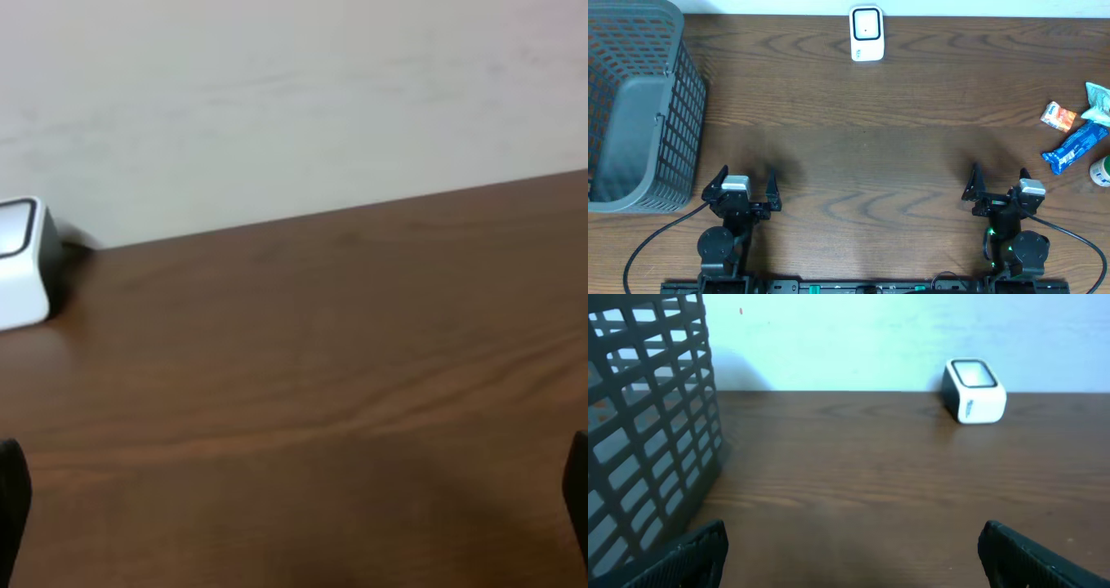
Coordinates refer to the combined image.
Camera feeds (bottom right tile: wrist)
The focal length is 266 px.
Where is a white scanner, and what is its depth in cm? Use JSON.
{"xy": [976, 391], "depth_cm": 44.8}
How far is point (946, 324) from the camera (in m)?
0.55
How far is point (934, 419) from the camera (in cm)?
49.0
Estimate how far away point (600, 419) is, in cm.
17.2
